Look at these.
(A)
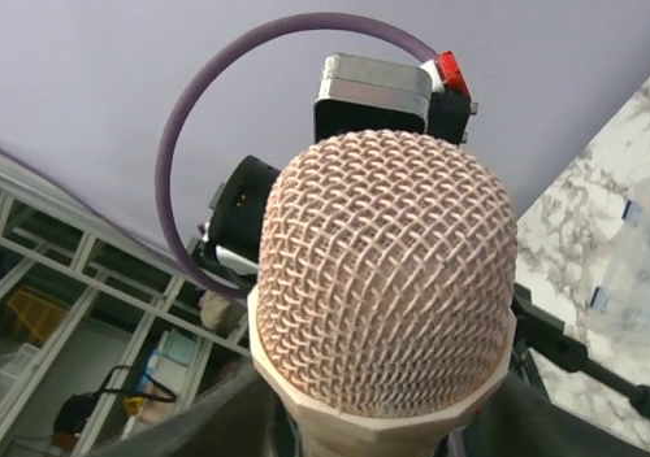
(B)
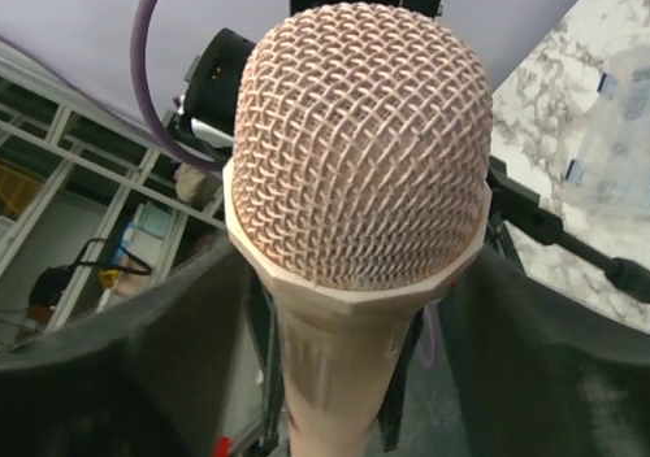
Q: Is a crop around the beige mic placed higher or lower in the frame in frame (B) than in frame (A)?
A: higher
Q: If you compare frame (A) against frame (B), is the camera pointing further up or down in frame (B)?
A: down
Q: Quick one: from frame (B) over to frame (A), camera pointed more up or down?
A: up
